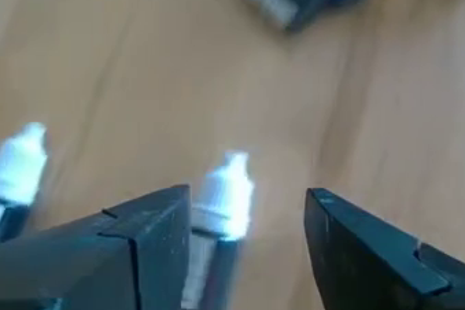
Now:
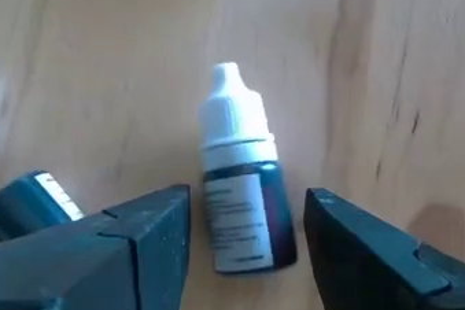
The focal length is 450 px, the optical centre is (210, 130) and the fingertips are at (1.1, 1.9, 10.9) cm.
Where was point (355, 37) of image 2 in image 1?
[344, 140]
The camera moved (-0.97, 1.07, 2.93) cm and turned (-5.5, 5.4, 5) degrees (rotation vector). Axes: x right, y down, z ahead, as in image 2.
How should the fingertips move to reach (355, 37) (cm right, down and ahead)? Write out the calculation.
In image 1: (344, 140)
Lens distortion: small
Without the rotation = (344, 140) rotated by (5.5, -5.4, -5) degrees = (298, 87)
Parallax in x = 298 - 355 = -57 px
Pixels from centre = 298 - 210 = 88 px
Depth = (focal length * move right - pixels from centre * move ahead) / parallax = (450 * (-0.97) - 88 * 2.93) / (-57) = (-436.5 - 257.84) / (-57) = -694.34 / (-57) = 12.2 cm
Right of the camera = (x - centre x) * depth / focal length = (355 - 210) * 12.2 / 450 = 3.9 cm
Down from the camera = (y - centre y) * depth / focal length = (37 - 130) * 12.2 / 450 = -2.5 cm
From the fingertips = (right, down, depth) - fingertips = (3.9, -2.5, 12.2) - (1.1, 1.9, 10.9) = (2.8, -4.4, 1.3) cm
Is that point where the fingertips would close? no
